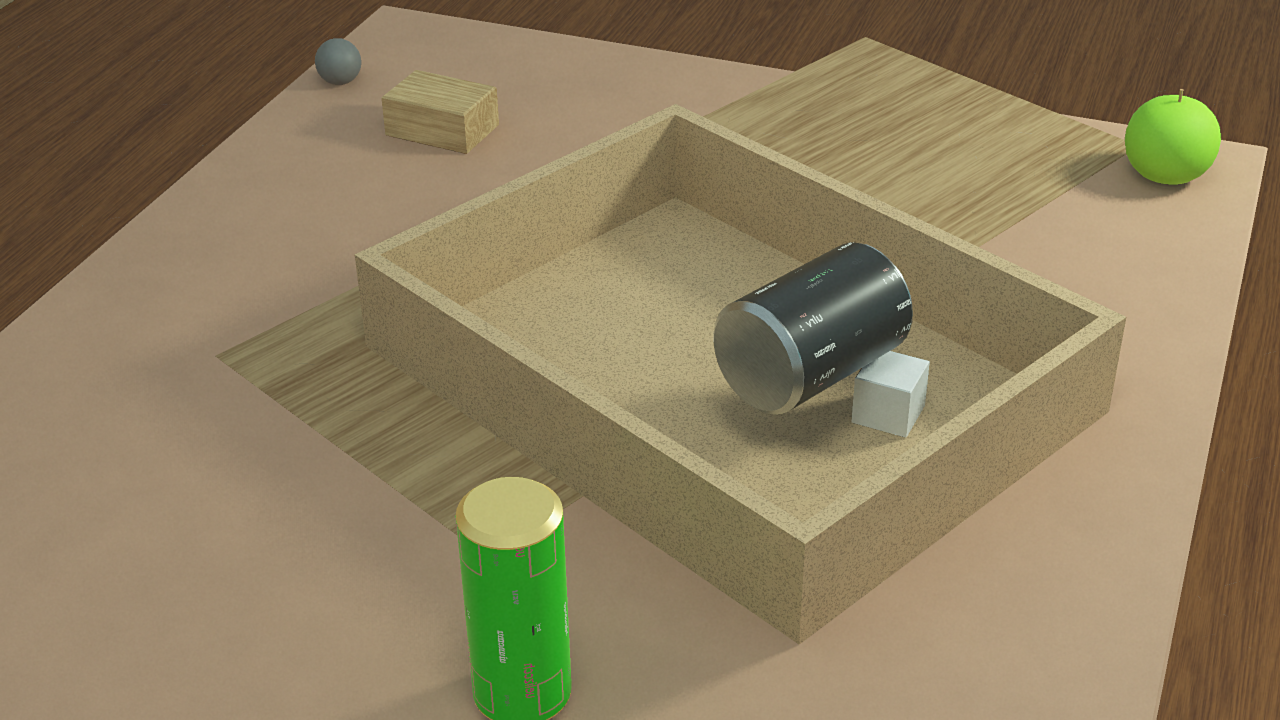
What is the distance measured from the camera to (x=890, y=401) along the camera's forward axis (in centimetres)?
110.6

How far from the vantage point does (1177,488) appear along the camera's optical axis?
3.539 ft

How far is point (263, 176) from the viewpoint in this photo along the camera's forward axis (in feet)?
4.594

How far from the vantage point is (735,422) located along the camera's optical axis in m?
1.132

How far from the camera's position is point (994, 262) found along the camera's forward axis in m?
1.149

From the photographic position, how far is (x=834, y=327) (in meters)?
1.049

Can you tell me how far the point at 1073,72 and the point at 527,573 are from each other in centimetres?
245.9

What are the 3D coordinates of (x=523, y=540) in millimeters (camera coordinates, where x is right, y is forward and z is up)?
(-56, 851, -87)

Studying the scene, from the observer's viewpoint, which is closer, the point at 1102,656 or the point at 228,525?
the point at 1102,656

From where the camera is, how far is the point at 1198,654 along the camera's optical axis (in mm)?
1954

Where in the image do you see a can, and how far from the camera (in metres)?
(812, 327), 1.040 metres

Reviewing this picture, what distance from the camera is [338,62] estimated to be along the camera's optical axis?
1500 mm

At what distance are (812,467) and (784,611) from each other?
145mm

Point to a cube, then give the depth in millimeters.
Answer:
(890,393), 1102 millimeters

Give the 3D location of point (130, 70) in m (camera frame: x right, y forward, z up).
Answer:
(-0.913, 3.145, 0.519)

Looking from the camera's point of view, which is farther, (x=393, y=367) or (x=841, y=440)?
(x=393, y=367)

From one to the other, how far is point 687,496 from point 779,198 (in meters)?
0.347

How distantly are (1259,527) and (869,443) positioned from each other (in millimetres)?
1187
